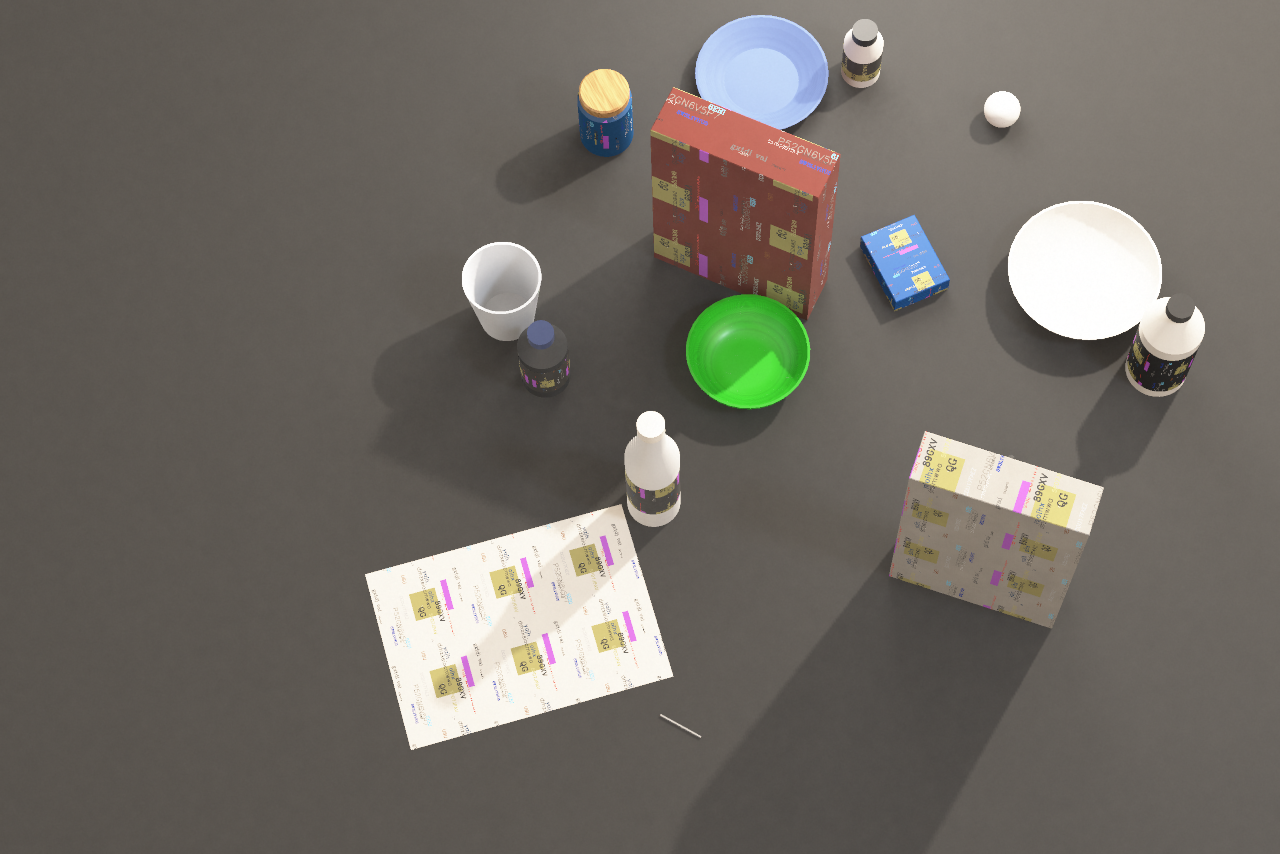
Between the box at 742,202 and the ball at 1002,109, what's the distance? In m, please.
0.42 meters
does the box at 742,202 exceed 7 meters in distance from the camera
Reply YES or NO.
NO
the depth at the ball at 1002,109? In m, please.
3.18 meters
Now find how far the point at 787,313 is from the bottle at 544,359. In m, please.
0.29 meters
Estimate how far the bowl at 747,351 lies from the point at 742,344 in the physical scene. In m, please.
0.01 meters
